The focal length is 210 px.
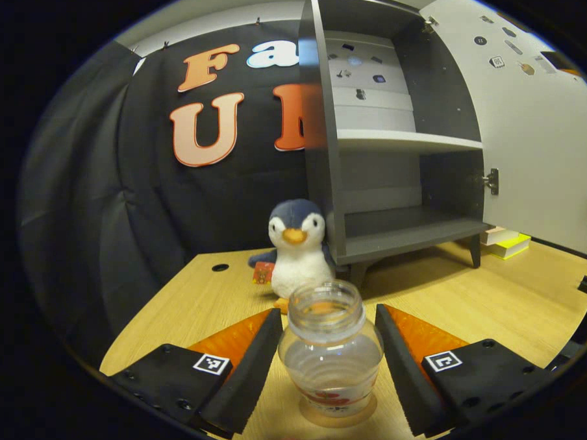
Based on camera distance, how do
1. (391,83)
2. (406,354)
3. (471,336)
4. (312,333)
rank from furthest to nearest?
(391,83)
(471,336)
(312,333)
(406,354)

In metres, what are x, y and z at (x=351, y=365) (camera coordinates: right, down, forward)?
(0.028, 0.093, 0.086)

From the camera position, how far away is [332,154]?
269 millimetres

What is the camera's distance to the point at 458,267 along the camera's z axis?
38.1cm

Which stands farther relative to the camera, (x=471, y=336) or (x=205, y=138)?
(x=205, y=138)

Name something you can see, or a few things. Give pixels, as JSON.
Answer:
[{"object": "bench", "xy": [495, 305]}, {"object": "coaster", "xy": [339, 422]}]

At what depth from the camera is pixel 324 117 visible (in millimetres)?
259

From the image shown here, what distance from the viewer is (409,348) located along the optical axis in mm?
76

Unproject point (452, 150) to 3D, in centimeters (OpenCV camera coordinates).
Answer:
(35.8, -18.6, 34.9)

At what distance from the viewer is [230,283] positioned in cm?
50.4

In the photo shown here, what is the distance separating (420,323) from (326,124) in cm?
28.2

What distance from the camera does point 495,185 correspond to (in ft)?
0.857

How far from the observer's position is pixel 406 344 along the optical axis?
8.1 cm

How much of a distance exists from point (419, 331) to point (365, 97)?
0.669 m

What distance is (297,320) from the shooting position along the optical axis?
0.105m

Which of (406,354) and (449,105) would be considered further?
(449,105)

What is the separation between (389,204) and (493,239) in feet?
1.113

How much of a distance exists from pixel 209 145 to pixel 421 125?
746 mm
